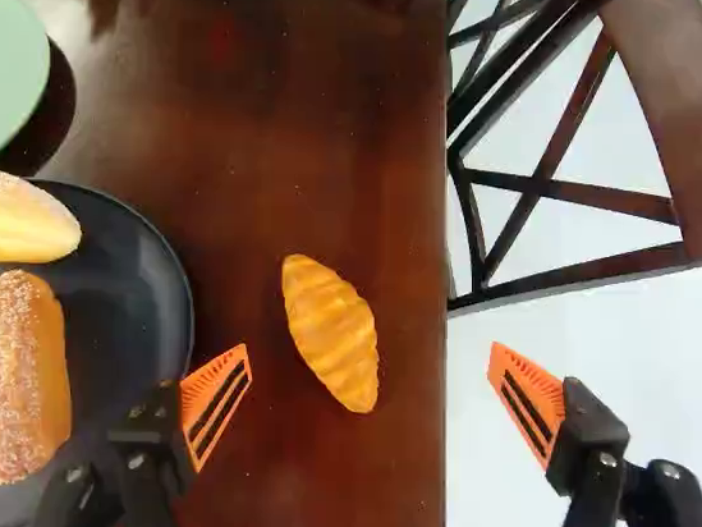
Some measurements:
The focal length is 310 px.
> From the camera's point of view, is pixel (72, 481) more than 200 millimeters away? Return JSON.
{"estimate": false}
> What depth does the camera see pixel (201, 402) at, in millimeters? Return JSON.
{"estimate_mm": 131}
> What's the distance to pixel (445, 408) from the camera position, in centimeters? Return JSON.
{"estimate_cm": 27}
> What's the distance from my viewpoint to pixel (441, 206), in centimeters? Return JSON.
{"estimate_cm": 34}
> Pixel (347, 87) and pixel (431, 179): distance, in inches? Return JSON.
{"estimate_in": 6}
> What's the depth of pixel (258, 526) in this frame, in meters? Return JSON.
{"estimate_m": 0.22}
